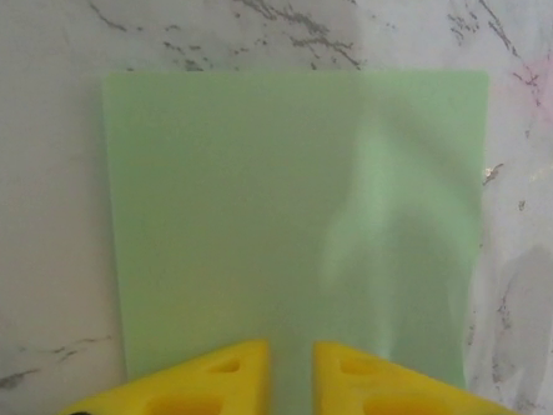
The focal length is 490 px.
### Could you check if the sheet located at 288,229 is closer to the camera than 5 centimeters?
no

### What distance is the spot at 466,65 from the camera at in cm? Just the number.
11.7

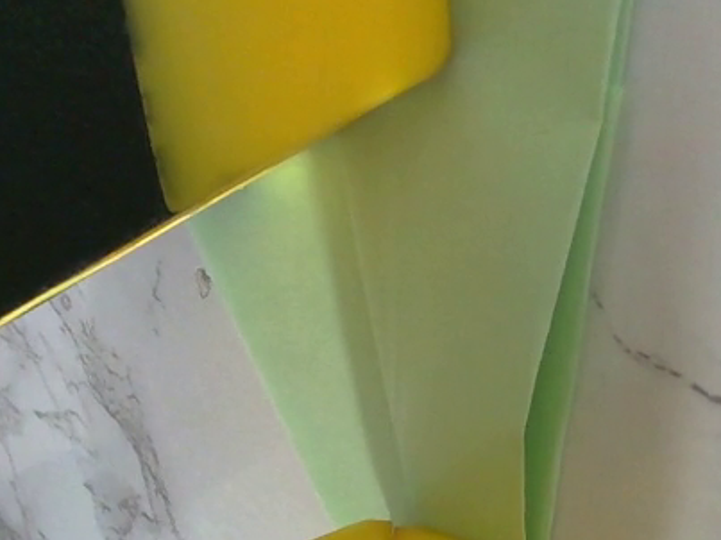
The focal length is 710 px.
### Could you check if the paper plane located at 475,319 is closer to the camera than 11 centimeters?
yes

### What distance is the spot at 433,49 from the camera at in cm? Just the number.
7.2

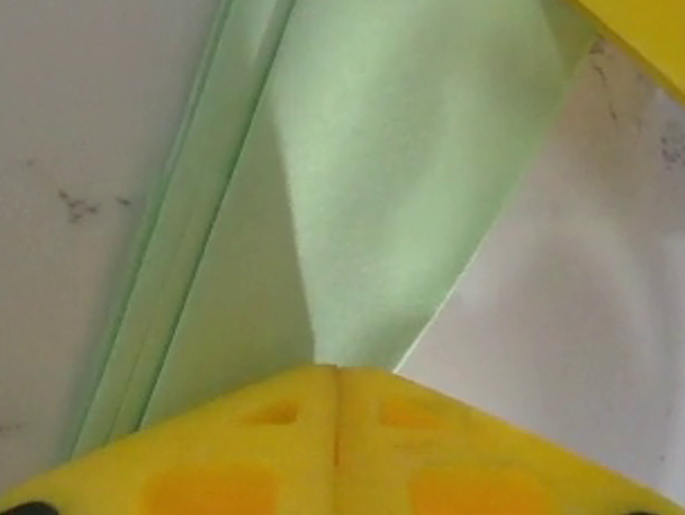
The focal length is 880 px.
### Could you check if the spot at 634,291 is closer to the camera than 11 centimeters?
no

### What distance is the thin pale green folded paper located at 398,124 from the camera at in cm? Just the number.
9.5

